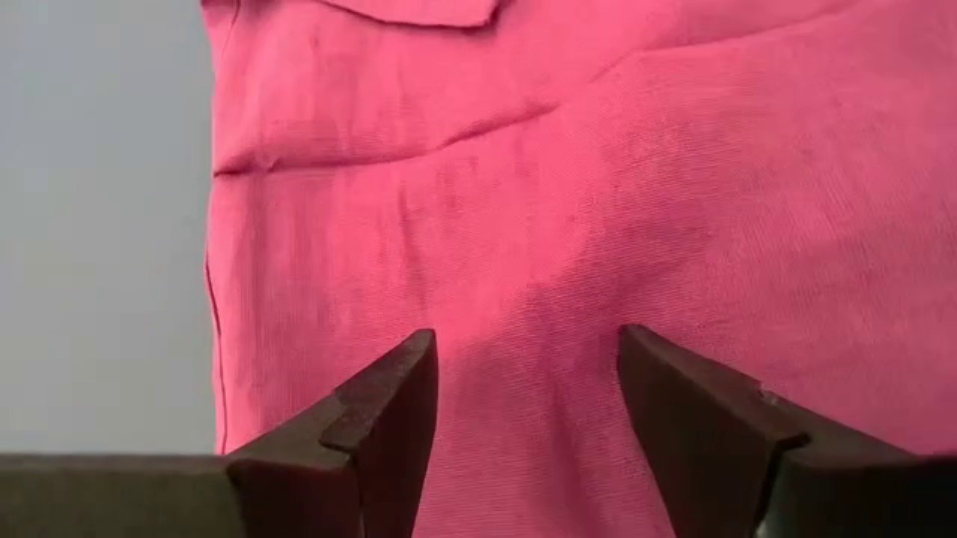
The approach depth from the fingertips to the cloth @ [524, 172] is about 3.0cm.
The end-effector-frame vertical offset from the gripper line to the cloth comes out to 3.8cm up.
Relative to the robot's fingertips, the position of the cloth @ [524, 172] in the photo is higher.
